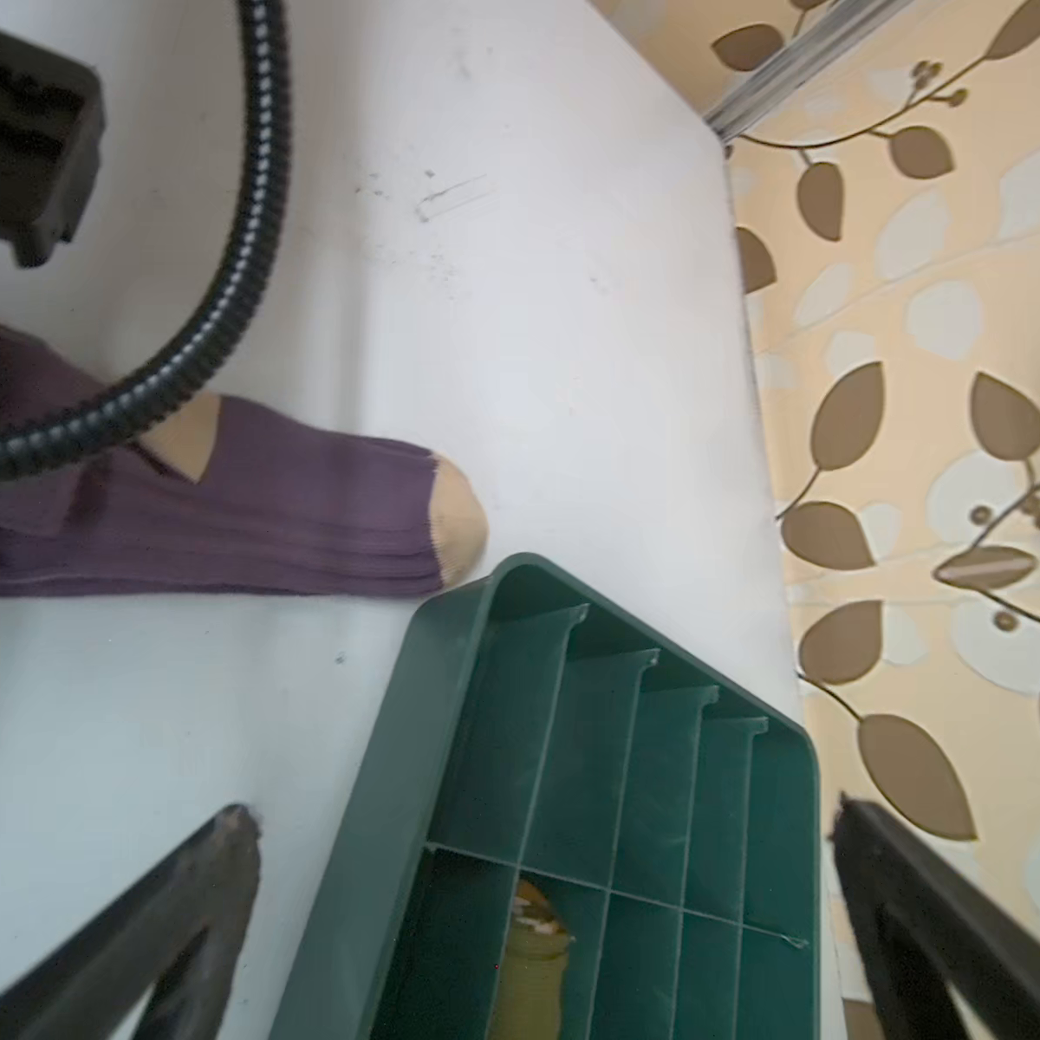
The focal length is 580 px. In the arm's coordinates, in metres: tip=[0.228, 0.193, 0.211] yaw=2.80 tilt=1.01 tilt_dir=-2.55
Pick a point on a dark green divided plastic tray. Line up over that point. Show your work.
Dark green divided plastic tray: at (570, 760)
Going straight down, the gripper lands at: (191, 749)
Gap right in the picture ≈ 0.178 m
Gap up in the picture ≈ -0.014 m
Picture right, in the arm's axes = (cos(yaw), sin(yaw)) = (cos(2.80), sin(2.80)) = (-0.942, 0.335)
Picture up, in the arm's axes = (-sin(yaw), cos(yaw)) = (-0.335, -0.942)
Move = gap right * picture right + gap up * picture up = 0.178 * (-0.942, 0.335) + (-0.014) * (-0.335, -0.942) = (-0.163, 0.073) m
New position = tip + move = (0.228, 0.193) + (-0.163, 0.073) = (0.065, 0.266) m
Distance to move = sqrt((-0.163)^2 + 0.073^2) = 0.179 m
Already lined up (within 0.02 m)? 0.179 >= 0.02, so no
